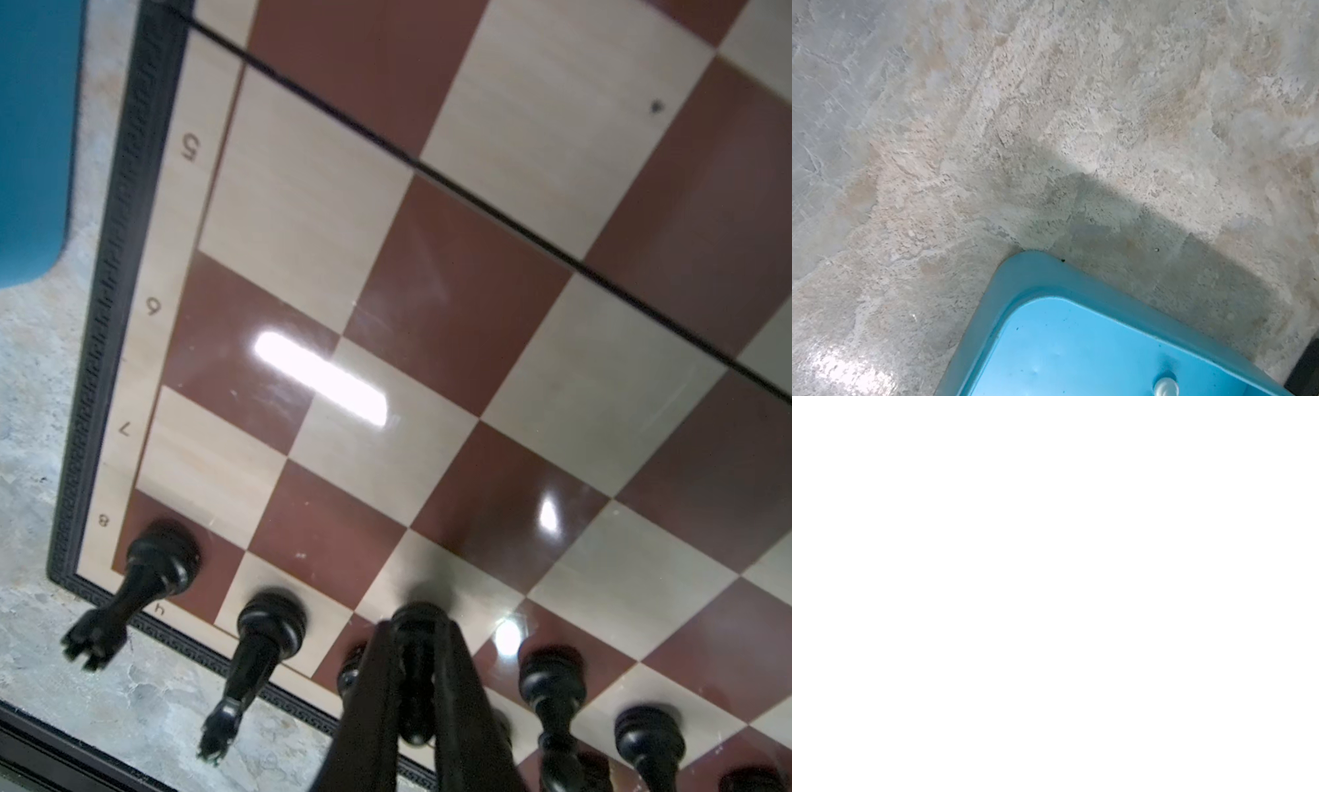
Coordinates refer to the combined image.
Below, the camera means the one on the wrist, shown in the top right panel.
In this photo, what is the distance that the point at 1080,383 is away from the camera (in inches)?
9.00

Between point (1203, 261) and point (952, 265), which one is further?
point (1203, 261)

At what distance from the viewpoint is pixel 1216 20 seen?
221 mm

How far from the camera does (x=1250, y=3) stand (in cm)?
22.3

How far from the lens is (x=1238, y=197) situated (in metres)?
0.236

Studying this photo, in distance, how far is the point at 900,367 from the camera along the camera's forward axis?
0.700ft

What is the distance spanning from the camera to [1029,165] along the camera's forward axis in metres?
0.213

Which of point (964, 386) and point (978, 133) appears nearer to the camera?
point (964, 386)

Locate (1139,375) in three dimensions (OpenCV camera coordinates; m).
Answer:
(0.053, 0.103, 0.235)

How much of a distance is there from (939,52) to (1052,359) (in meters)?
0.164

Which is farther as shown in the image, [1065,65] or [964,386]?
[1065,65]

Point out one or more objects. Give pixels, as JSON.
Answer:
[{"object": "blue tray", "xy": [1019, 273]}]

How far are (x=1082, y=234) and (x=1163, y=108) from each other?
8.1 cm

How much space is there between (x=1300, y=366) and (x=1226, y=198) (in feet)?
0.421

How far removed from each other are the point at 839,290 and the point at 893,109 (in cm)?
8.8

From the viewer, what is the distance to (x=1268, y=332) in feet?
0.824

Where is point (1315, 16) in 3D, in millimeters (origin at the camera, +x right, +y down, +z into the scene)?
(157, -101, 231)

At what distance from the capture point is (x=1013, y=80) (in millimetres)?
207
